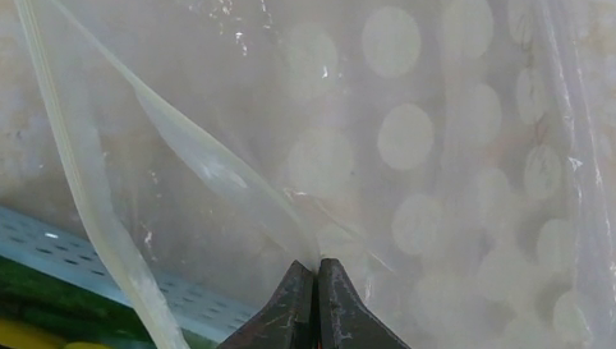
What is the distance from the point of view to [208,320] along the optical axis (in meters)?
0.28

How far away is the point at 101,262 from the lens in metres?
0.30

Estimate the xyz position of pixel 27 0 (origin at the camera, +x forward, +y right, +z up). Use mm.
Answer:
(330, -163, 101)

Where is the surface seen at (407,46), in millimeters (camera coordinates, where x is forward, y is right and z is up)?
(317, 57, 73)

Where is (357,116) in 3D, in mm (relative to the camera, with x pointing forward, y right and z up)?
(320, 29, 33)

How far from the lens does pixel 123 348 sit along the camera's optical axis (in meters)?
0.30

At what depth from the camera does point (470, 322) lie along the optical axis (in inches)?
12.40

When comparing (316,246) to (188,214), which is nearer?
(316,246)

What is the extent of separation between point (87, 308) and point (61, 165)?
0.300 feet

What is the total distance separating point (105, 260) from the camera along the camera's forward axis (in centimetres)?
30.4

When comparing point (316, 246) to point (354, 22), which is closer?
point (316, 246)

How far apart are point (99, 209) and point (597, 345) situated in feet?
0.99

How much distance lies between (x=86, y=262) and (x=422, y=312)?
186 mm

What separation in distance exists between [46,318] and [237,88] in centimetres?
16.6

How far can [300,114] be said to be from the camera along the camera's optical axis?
324 mm

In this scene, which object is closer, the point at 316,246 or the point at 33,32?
the point at 316,246

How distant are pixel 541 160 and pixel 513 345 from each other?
0.356ft

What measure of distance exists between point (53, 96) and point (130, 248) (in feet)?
0.33

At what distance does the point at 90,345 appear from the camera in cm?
27.4

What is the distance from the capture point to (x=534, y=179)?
1.018ft

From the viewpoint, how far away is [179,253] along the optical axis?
331 millimetres
